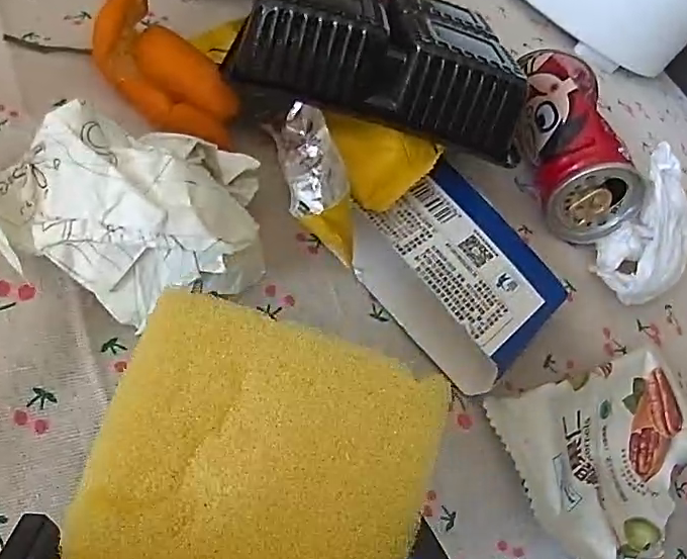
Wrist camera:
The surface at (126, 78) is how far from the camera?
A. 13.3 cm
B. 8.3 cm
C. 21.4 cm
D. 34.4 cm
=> C.
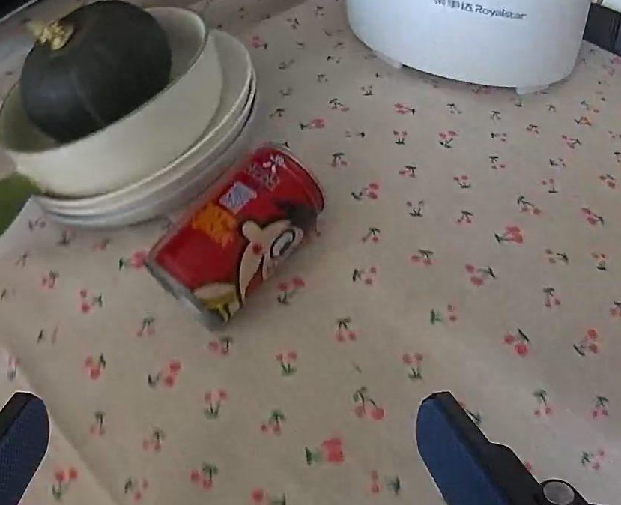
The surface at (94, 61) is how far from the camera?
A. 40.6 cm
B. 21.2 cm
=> B.
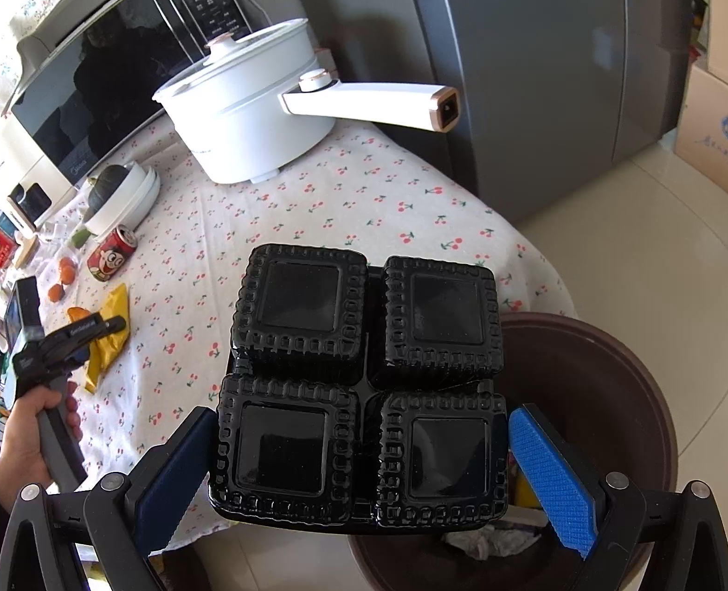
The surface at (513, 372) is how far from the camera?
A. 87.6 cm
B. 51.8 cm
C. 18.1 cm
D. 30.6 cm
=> D.
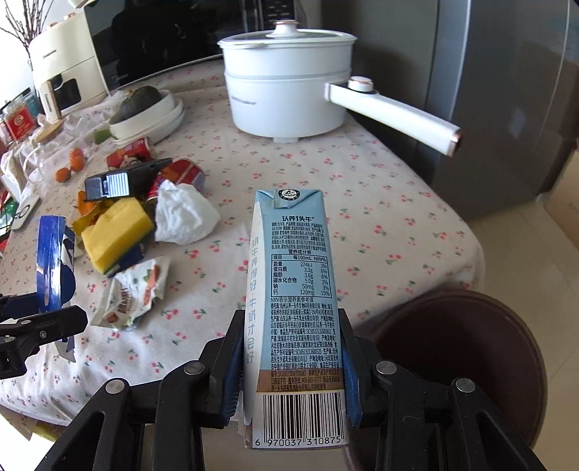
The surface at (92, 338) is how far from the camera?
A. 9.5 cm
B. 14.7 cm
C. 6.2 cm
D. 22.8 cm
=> D.
